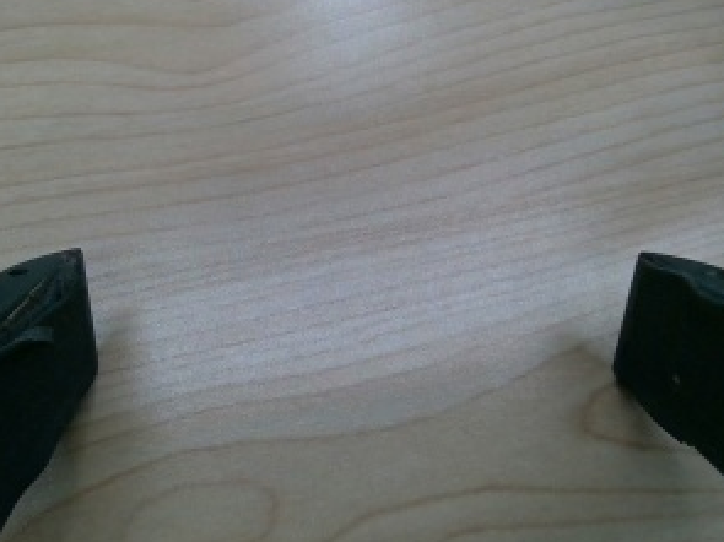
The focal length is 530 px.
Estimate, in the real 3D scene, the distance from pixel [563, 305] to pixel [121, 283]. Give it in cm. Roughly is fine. About 9 cm
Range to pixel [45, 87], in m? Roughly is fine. About 0.12 m
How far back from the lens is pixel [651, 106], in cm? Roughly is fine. About 13 cm
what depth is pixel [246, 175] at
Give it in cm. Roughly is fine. About 11 cm
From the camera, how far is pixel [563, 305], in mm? About 107 mm
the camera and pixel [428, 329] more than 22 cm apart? No
